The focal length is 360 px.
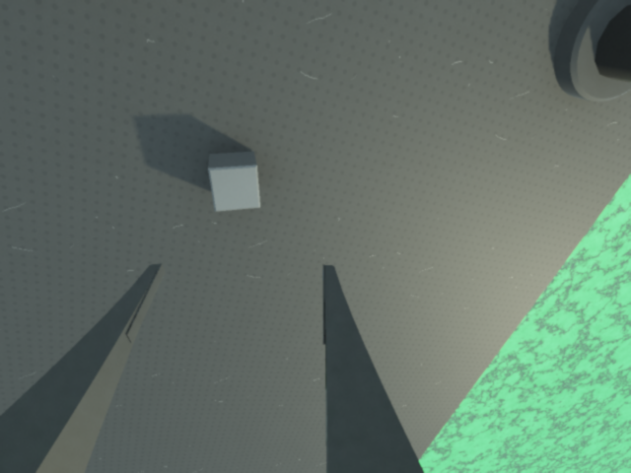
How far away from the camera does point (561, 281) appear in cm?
174.0

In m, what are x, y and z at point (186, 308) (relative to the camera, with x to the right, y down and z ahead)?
(-0.123, 0.069, 0.344)

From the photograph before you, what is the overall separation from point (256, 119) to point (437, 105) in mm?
146

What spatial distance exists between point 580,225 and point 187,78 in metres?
0.42

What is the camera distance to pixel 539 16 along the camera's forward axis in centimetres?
27.4

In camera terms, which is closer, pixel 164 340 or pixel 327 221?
pixel 327 221

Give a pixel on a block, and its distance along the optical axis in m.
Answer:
(234, 180), 0.254 m

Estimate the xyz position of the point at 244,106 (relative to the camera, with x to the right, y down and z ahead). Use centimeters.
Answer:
(-5.2, -9.4, 26.2)

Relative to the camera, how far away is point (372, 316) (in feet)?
1.32

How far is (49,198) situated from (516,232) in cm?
42.7

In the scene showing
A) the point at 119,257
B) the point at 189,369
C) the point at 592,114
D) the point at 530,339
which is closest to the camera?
the point at 119,257

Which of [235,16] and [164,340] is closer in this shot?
[235,16]

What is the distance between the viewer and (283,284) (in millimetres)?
353

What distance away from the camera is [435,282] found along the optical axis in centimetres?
39.7

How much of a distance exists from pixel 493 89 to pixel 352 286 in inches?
8.58

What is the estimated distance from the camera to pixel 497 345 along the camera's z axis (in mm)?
483

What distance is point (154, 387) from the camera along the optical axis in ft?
1.27

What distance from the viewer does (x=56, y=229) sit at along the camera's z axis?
0.28 metres
